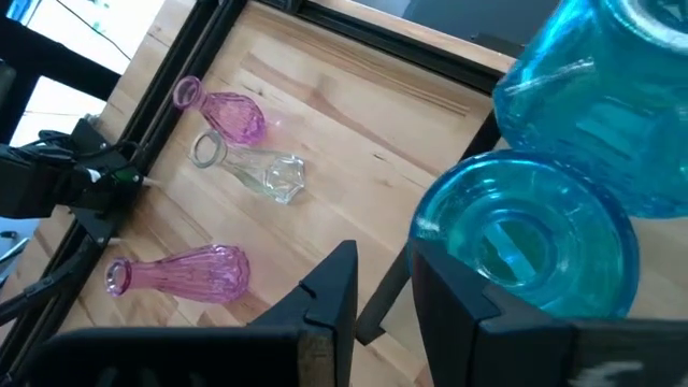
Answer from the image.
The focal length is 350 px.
The scene depth at point (487,312) is 6.2cm.
Of point (233,270) and point (186,196), the camera is closer to point (233,270).
Taking depth into account, point (156,337) and point (233,270) are 39.4cm apart.
Looking through the camera, point (156,337) is about 3.4cm away.
